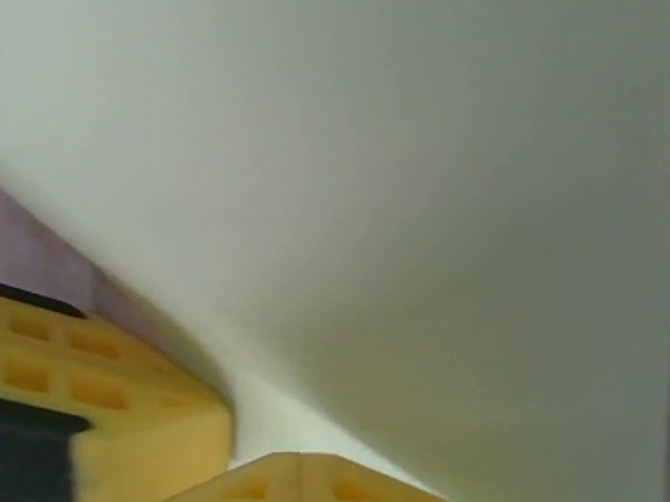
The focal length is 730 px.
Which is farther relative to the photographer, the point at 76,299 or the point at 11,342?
the point at 76,299

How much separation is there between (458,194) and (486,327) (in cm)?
1.9

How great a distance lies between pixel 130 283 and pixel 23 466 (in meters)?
0.06

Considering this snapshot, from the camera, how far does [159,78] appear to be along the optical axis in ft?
0.43

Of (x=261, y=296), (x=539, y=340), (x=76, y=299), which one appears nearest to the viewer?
(x=539, y=340)

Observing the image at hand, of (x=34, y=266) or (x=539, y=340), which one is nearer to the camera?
(x=539, y=340)

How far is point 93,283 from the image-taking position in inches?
6.07

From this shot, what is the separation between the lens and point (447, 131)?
0.10 m

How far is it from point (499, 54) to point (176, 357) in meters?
0.09

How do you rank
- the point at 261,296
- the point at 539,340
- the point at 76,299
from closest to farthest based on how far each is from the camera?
the point at 539,340 < the point at 261,296 < the point at 76,299

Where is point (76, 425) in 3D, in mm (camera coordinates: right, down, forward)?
(-37, 25, 104)

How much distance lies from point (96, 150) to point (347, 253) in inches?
2.36

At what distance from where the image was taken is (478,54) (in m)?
0.10

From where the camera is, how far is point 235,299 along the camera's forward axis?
13.1 cm

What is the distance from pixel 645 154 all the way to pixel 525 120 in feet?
0.05

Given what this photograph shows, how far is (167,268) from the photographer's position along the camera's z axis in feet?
0.46

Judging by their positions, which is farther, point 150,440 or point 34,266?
point 34,266

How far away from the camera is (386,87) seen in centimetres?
10.6

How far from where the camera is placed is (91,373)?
0.12 meters

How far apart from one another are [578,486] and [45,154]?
4.72 inches

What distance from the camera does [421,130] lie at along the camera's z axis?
104mm

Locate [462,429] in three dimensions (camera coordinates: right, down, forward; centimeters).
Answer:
(1.9, 2.7, 11.1)

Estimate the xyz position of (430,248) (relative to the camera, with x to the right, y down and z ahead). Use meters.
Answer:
(0.014, -0.001, 0.107)
